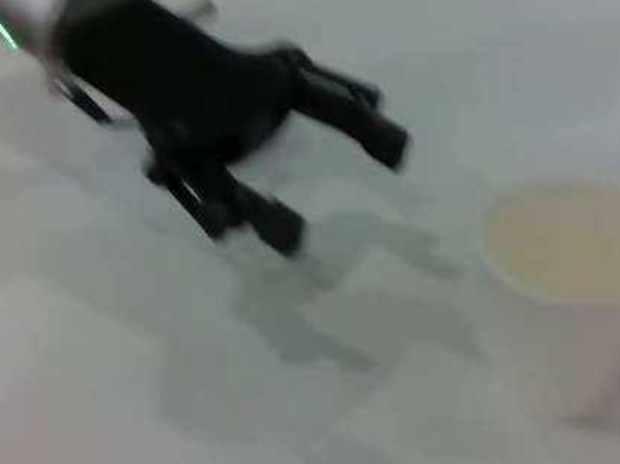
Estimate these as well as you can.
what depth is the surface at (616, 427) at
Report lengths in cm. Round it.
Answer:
Roughly 38 centimetres from the viewpoint.
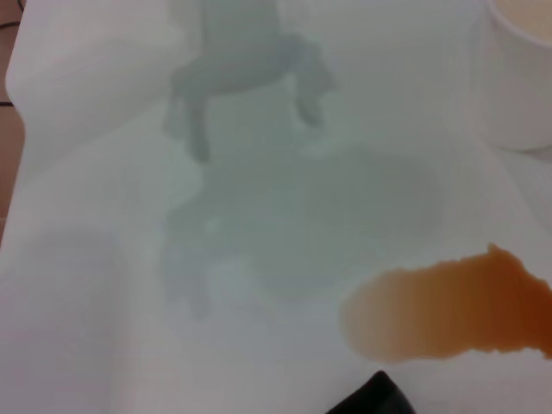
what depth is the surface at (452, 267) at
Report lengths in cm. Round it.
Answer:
Roughly 27 centimetres from the viewpoint.
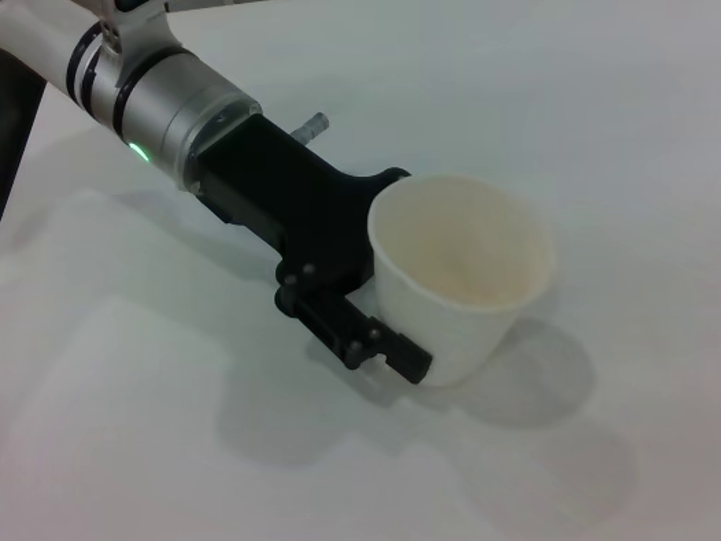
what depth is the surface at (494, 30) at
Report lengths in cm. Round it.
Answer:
Roughly 67 centimetres from the viewpoint.
